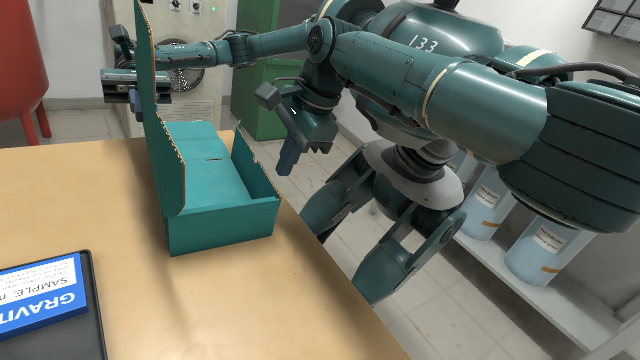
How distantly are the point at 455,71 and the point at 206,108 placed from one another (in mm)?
1987

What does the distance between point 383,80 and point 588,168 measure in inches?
7.21

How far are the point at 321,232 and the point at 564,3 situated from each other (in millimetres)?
1484

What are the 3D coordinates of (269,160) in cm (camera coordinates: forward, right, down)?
(219.7, -34.8, -13.4)

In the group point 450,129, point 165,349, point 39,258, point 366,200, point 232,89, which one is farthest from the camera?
point 232,89

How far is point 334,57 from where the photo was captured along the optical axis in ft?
1.243

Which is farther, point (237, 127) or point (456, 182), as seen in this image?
point (456, 182)

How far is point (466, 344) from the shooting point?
1375 millimetres

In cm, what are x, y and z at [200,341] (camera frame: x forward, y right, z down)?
(37.5, -14.0, 19.0)

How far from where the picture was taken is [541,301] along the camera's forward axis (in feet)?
4.492

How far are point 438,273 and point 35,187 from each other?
1666mm

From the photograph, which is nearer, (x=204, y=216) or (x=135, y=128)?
(x=204, y=216)

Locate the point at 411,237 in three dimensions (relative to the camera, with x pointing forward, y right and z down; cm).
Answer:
(187.2, 53.7, 33.7)

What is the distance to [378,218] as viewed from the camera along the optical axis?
194.8cm

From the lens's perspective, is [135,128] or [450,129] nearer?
[450,129]

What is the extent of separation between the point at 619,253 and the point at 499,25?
3.944 ft

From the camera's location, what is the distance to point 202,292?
1.395 feet

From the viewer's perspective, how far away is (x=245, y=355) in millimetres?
373

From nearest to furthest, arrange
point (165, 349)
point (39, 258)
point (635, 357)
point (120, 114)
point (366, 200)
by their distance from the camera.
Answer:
point (165, 349), point (39, 258), point (366, 200), point (635, 357), point (120, 114)

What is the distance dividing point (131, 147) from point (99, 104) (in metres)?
2.005

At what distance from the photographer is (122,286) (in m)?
0.407

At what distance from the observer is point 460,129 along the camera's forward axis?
0.785ft

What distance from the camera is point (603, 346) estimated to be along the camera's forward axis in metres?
1.108
